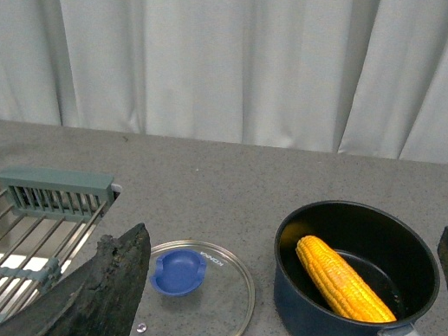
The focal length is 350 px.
Prompt: In the wrist cam, what up/down offset separates the end effector's pointing axis from the corn near [347, 294]? Measure in metres.
Response: Target offset 0.210 m down.

Prompt: Sideways, where's the corn near [347, 294] compared to the fingertips? Measure in metres.
Response: Looks like 0.078 m to the right.

Prompt: How far does the TCP still need to travel forward to reach the level of the corn near [347, 294]? Measure in metres.
Response: 0.159 m or so.

